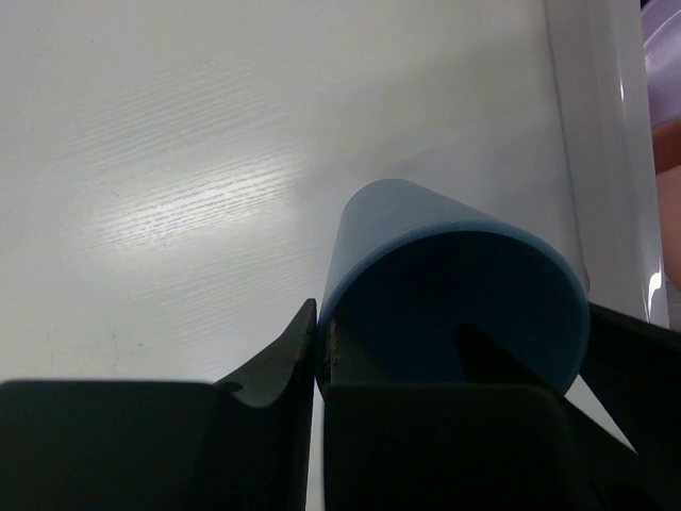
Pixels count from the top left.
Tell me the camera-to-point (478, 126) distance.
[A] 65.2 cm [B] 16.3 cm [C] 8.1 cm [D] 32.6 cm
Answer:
D
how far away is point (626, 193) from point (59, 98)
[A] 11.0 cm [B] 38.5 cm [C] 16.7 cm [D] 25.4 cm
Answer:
B
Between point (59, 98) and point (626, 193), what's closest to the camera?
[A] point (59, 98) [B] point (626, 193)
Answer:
B
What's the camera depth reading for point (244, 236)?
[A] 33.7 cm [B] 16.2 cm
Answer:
A
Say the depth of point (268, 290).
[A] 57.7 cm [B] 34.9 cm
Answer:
B
